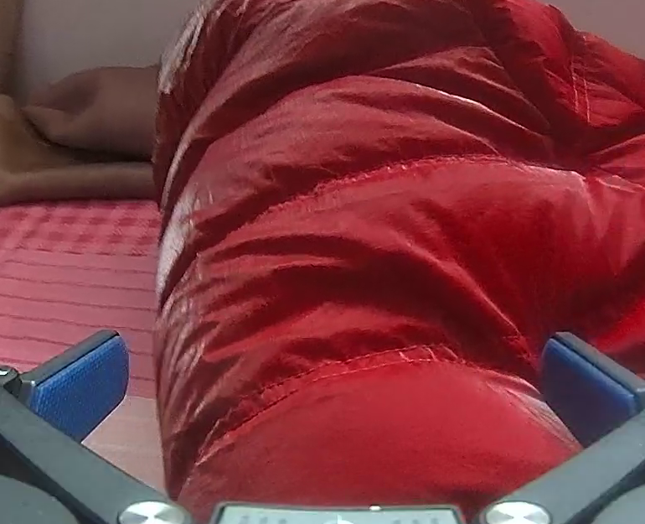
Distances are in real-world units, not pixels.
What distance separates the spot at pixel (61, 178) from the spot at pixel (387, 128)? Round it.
About 41 centimeters
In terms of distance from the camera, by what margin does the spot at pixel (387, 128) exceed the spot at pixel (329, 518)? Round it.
About 14 centimeters
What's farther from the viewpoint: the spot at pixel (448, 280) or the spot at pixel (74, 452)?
The spot at pixel (448, 280)
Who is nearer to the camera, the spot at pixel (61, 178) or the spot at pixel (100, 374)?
The spot at pixel (100, 374)
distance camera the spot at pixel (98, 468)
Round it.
About 7 centimeters
